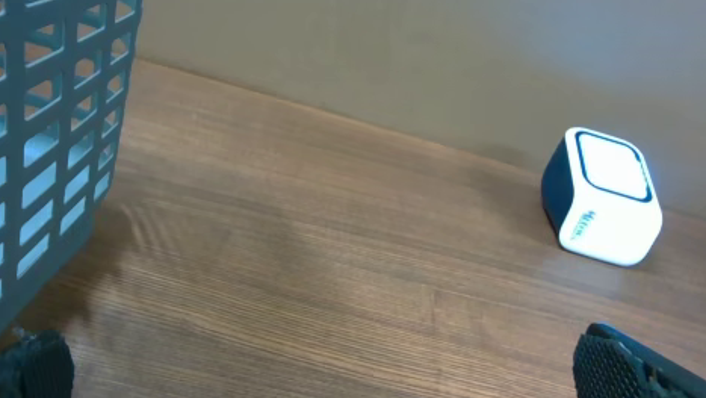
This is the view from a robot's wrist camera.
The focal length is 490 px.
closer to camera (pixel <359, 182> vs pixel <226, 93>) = pixel <359, 182>
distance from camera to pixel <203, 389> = 10.4 in
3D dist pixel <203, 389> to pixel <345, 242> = 6.9 in
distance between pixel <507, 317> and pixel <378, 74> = 12.9 in
